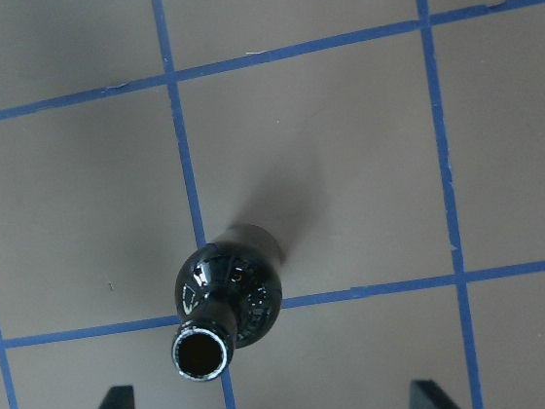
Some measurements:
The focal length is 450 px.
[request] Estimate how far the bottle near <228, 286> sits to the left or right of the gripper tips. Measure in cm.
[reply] About 1.7 cm left, I think.
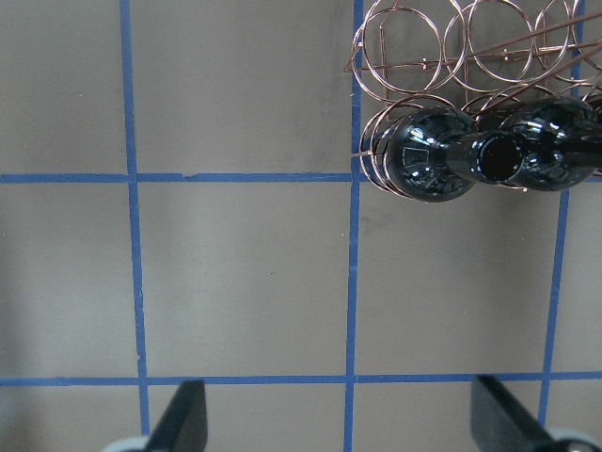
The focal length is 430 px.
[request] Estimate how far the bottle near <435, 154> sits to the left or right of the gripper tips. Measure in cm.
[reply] About 8.0 cm right, I think.
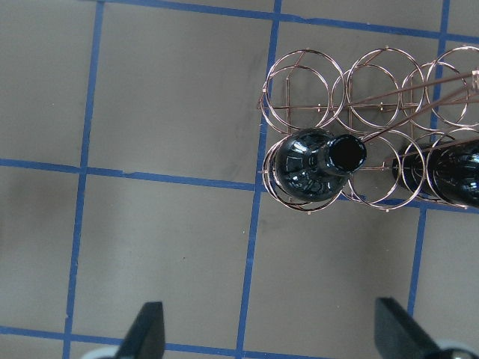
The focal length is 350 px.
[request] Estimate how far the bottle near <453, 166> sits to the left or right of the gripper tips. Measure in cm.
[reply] About 19.8 cm right, I think.
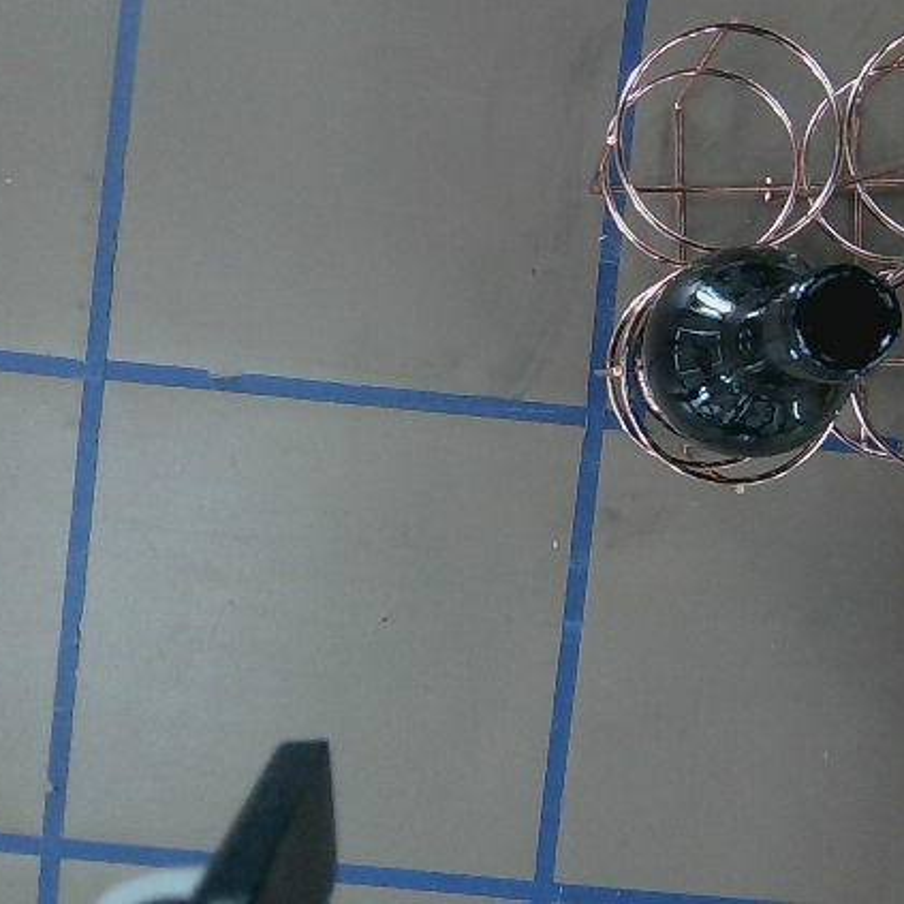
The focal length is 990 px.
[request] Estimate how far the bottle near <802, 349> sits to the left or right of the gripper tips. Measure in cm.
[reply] About 4.6 cm right, I think.
